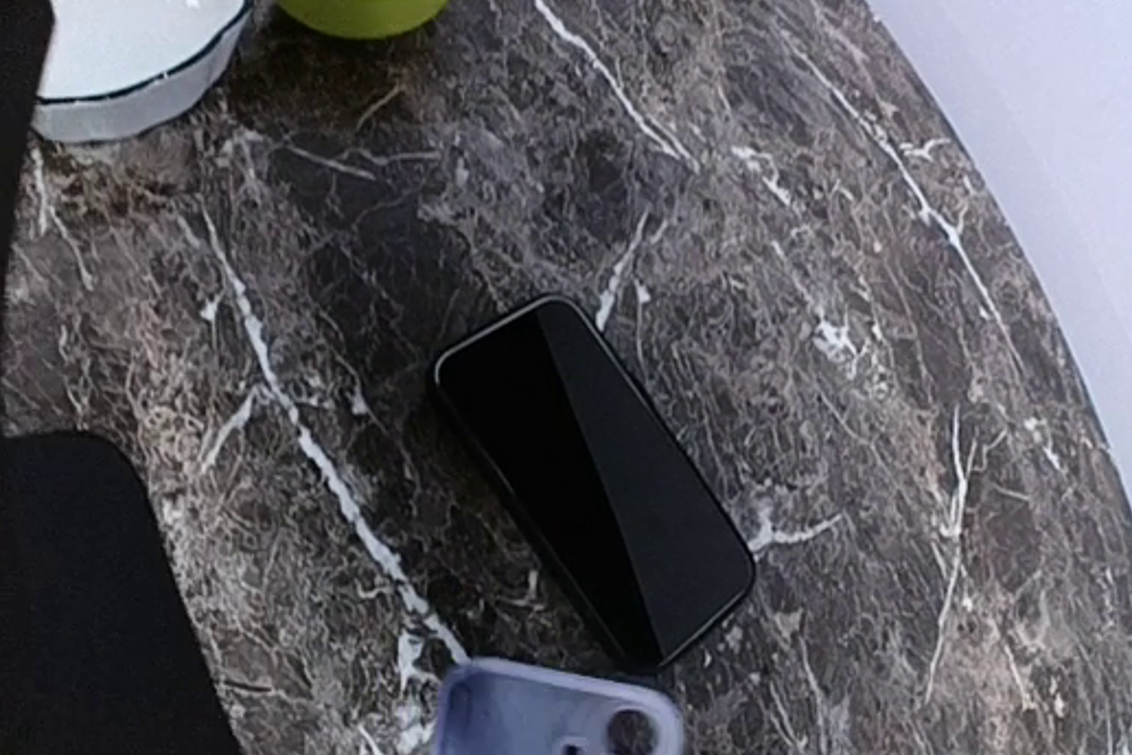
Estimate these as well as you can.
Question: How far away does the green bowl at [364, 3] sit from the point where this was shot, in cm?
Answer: approximately 28.5 cm

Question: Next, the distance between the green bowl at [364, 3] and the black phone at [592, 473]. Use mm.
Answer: approximately 228 mm

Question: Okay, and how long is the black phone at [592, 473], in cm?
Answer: approximately 14.9 cm

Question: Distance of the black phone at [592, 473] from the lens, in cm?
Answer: approximately 29.2 cm

